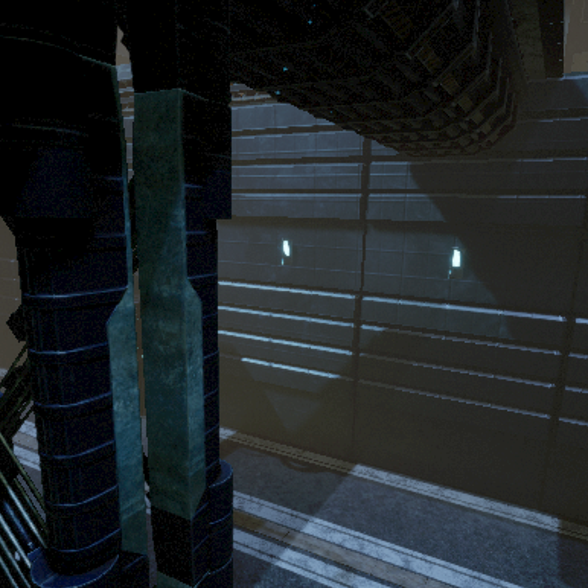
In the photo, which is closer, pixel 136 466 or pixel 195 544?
pixel 136 466

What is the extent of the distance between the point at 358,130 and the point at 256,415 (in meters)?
11.9

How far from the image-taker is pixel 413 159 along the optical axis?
48.1 ft

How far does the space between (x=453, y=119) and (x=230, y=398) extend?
13313mm

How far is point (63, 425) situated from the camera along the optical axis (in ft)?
7.13

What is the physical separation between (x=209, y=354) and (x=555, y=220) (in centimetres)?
1255

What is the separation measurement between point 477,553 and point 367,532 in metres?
2.85

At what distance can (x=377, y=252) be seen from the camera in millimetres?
15532

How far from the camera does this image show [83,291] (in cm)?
216

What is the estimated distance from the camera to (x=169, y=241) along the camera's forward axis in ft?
8.93

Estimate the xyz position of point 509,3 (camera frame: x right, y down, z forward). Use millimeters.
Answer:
(3751, -5014, 8936)

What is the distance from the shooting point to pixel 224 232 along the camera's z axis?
18.2 m

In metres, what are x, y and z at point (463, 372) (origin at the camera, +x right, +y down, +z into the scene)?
(5.09, 2.40, 14.48)

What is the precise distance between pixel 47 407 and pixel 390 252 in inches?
547

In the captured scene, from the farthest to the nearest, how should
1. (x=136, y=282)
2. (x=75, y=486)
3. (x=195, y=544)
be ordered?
(x=136, y=282)
(x=195, y=544)
(x=75, y=486)

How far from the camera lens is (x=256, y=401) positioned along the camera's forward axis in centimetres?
1850

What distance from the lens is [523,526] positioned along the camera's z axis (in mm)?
13321

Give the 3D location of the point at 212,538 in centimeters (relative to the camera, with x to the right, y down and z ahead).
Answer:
(-55, 166, 317)

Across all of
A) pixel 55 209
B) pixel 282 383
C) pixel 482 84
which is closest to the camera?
pixel 55 209

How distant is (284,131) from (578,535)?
15.0 m

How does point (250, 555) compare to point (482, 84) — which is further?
point (250, 555)

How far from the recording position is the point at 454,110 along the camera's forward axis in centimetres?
903

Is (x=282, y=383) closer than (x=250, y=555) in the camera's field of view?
No
